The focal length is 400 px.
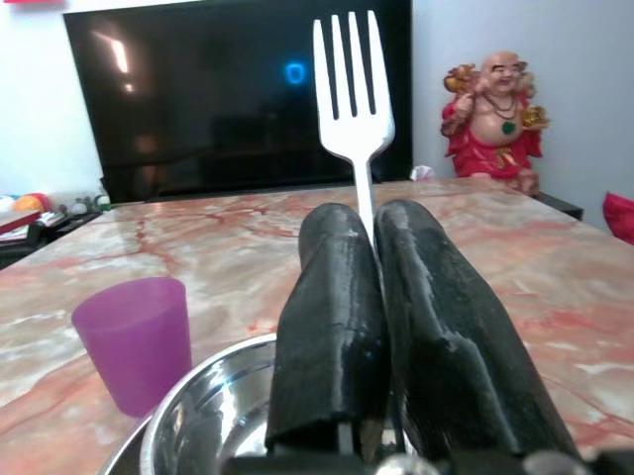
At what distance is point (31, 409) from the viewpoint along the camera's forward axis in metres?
0.308

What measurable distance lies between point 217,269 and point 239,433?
12.39 inches

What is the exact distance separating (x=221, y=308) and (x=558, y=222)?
0.507 meters

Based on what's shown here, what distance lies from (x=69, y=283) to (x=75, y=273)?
37 mm

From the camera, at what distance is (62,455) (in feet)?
0.861

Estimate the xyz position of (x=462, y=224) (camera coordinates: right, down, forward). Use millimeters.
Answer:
(225, -16, 627)

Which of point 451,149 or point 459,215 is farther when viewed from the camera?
point 451,149

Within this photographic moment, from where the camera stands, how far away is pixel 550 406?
0.232 ft

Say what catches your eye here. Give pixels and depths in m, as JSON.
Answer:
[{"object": "cup", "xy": [139, 342], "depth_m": 0.256}, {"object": "fork", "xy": [358, 133], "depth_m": 0.121}]

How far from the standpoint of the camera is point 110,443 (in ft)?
0.878

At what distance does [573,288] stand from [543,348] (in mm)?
127

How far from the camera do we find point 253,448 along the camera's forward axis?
0.762 feet

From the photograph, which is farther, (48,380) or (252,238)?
(252,238)

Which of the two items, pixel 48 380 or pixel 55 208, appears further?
pixel 55 208

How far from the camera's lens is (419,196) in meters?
0.809

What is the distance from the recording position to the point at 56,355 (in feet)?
1.227

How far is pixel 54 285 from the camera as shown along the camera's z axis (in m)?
0.535

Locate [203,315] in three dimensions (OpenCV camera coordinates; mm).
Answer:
(-120, 85, 420)
